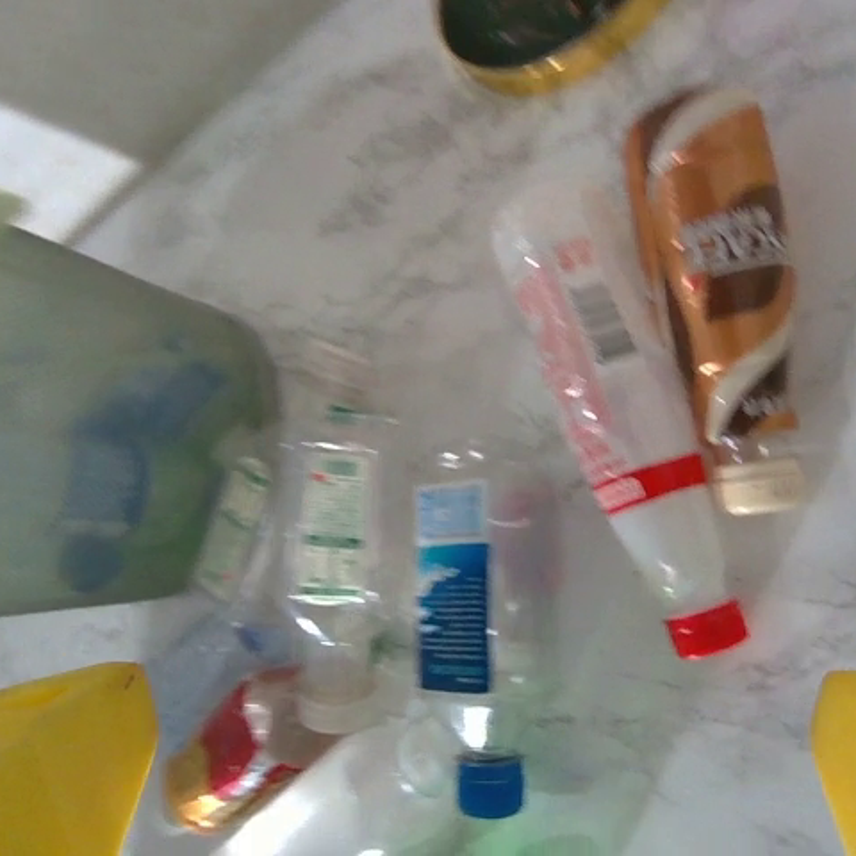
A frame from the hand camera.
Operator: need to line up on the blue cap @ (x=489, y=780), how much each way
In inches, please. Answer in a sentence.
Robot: Before approaching the blue cap @ (x=489, y=780), the arm must first move 0.1 inches right and 7.4 inches down.
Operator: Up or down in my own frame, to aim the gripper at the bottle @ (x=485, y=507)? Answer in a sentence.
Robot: To aim directly at the bottle @ (x=485, y=507), the end effector must shift, in its own frame, down.
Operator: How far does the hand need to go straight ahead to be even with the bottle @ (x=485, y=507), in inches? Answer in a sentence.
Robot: Along where the gripper points, the separation between its tips and the bottle @ (x=485, y=507) is 7.6 inches.
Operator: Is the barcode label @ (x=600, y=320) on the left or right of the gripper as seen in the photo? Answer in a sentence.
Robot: To bring the tool in line with the barcode label @ (x=600, y=320), nudge it right.
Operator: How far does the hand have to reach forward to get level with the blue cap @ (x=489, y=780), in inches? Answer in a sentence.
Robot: The fingertips would come level with the blue cap @ (x=489, y=780) after a forward move of 5.5 inches.
